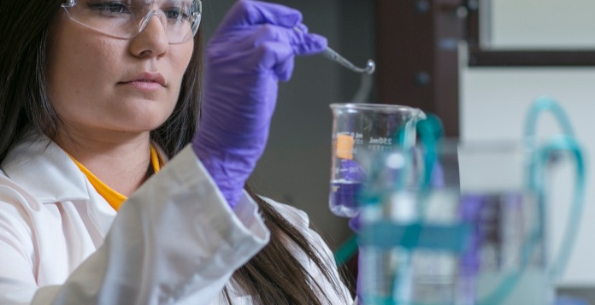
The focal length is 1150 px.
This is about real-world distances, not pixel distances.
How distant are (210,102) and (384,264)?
38 cm

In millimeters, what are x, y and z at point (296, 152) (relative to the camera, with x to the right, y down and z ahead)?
(-3, 0, 3581)

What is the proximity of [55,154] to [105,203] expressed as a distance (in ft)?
0.29

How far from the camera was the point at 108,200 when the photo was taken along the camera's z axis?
1509mm

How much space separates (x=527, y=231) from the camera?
69 cm

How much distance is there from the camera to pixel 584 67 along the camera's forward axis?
9.87ft

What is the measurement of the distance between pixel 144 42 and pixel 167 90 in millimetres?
73

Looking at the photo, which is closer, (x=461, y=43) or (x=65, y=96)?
(x=65, y=96)

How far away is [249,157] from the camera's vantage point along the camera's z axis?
40.6 inches

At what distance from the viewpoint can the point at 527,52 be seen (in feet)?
9.74

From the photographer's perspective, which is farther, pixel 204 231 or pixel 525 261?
pixel 204 231

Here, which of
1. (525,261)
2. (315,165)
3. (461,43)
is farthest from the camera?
(315,165)

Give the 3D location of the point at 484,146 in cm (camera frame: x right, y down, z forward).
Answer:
(11, 0, 69)

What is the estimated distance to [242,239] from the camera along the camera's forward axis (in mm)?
962

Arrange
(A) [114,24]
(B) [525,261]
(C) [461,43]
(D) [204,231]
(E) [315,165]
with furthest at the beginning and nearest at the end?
(E) [315,165] > (C) [461,43] > (A) [114,24] > (D) [204,231] > (B) [525,261]

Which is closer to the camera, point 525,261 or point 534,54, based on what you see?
point 525,261

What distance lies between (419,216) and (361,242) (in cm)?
14

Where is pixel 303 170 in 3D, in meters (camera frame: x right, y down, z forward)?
(0.02, 0.06, 3.59)

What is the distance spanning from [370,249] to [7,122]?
0.91 metres

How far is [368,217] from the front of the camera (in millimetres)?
716

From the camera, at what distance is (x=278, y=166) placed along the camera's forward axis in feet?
11.8

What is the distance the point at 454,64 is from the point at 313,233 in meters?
1.27

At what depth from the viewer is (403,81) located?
2805mm
